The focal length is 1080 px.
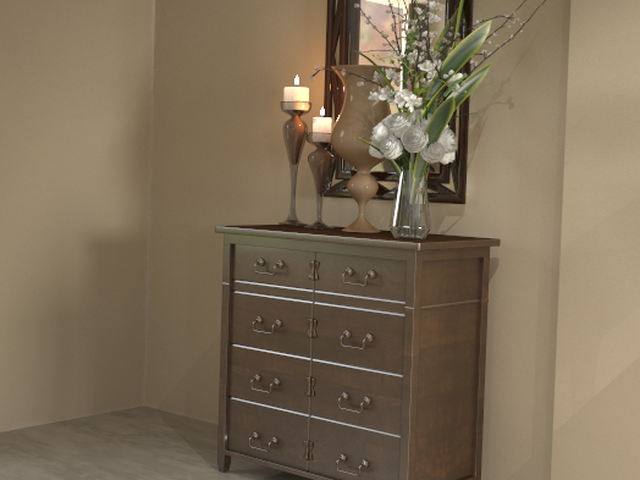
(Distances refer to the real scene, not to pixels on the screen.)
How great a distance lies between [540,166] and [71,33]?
1.92 meters

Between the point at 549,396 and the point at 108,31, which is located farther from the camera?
the point at 108,31

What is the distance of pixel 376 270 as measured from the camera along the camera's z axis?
3.14m

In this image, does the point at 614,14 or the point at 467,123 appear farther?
the point at 467,123

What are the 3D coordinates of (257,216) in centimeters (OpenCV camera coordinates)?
(-24, -9, 407)

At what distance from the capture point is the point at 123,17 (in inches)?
170

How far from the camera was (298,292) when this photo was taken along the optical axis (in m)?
3.34

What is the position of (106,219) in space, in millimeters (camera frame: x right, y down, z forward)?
(-847, -83, 4312)

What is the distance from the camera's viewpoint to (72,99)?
415cm

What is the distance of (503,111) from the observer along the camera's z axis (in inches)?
132

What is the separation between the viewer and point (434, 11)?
351 cm

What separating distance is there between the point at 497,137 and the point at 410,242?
0.57 m

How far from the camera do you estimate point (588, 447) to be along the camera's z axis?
3127 millimetres

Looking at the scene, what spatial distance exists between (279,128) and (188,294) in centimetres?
81

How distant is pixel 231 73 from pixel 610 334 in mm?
1818

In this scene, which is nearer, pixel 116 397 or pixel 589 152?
pixel 589 152

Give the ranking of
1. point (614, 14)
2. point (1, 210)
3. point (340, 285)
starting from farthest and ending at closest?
point (1, 210), point (340, 285), point (614, 14)

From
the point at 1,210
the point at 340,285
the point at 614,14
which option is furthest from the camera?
the point at 1,210

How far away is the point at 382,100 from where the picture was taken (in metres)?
3.21

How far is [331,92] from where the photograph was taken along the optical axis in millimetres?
3769

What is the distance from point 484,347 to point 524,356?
126 millimetres

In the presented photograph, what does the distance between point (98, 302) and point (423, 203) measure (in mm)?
1703

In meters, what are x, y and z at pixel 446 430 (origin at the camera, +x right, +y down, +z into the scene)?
(0.38, 0.56, 3.22)
